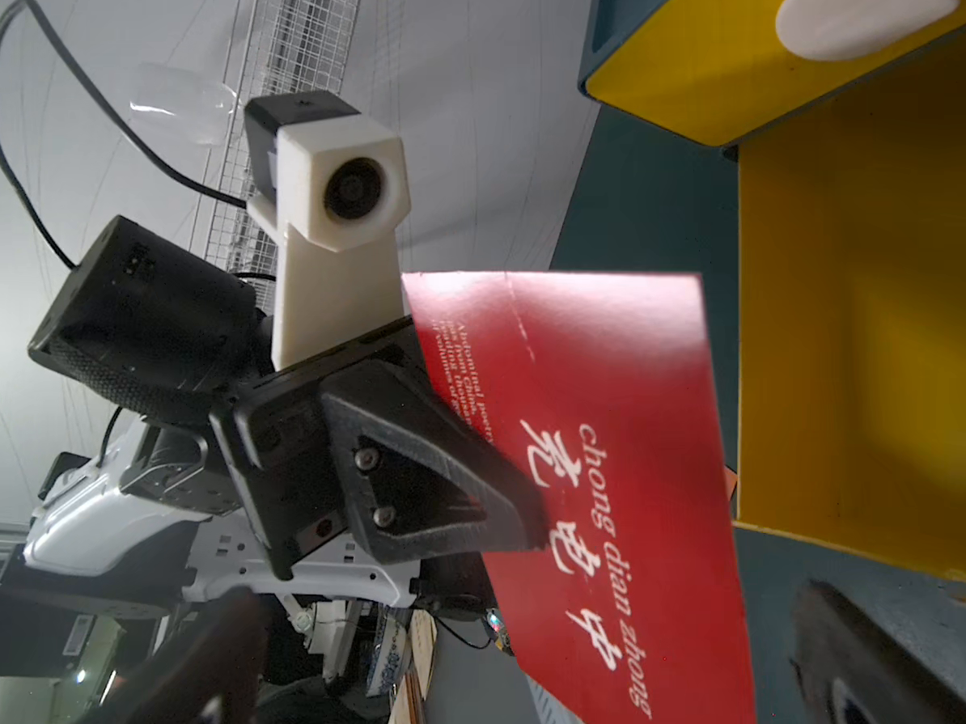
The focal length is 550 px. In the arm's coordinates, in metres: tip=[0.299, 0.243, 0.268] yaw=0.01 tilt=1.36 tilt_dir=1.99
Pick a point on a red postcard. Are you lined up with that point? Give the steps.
Red postcard: pixel (565, 357)
Spot straight below the gripper: (714, 647)
Error right in the picture ≈ 0.010 m (measured parallel to the ground, though from here the point appears left of the landing spot)
Error up in the picture ≈ 0.048 m
Picture right, in the arm's axes = (cos(yaw), sin(yaw)) = (cos(0.01), sin(0.01)) = (1.000, 0.010)
Picture up, in the arm's axes = (-sin(yaw), cos(yaw)) = (-0.010, 1.000)
Move = error right × picture right + error up × picture up = 0.010 × (1.000, 0.010) + 0.048 × (-0.010, 1.000) = (0.010, 0.048) m
Goal = tip + move = (0.299, 0.243) + (0.010, 0.048) = (0.309, 0.291) m
Distance to move = √(0.010² + 0.048²) = 0.049 m
Lined up (within 0.02 m)? 0.049 ≥ 0.02, so no
